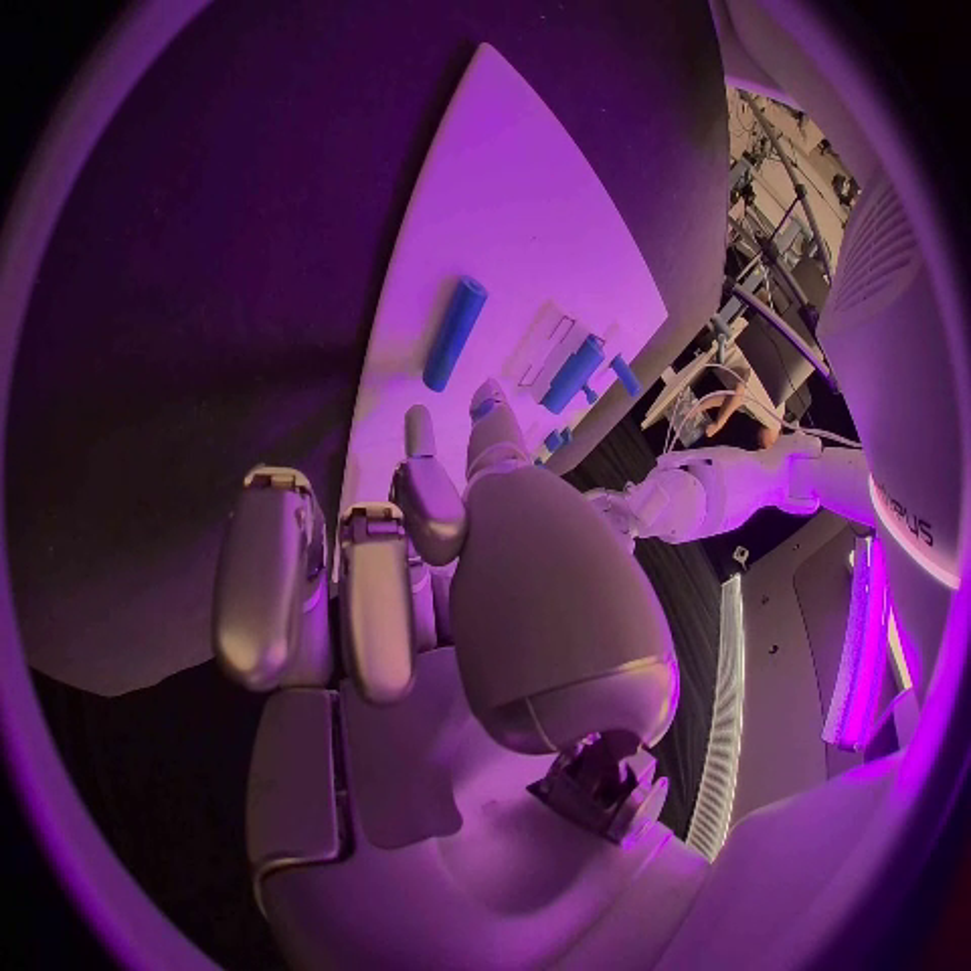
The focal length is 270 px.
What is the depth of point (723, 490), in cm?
30.8
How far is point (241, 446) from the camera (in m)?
0.105
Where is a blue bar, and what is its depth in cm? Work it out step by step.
Location: (454, 334)
Edges: (429, 389), (475, 281)
Span in pixels = sqrt((475 - 429)^2 + (389 - 281)^2) = 117 px
True span ≈ 5.0 cm
Depth = focal length * true span / span in pixels = 270 * 5.0 / 117 = 11.5 cm
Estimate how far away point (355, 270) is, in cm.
8.6
